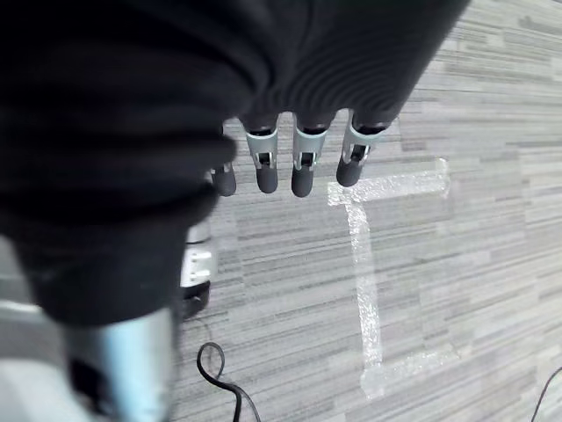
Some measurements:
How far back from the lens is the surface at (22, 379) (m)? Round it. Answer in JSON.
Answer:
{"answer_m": 0.08}
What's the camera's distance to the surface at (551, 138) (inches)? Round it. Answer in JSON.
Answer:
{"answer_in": 36}
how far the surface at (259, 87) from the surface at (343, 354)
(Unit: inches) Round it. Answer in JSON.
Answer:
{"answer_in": 28}
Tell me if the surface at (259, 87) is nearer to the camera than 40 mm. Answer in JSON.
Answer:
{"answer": false}
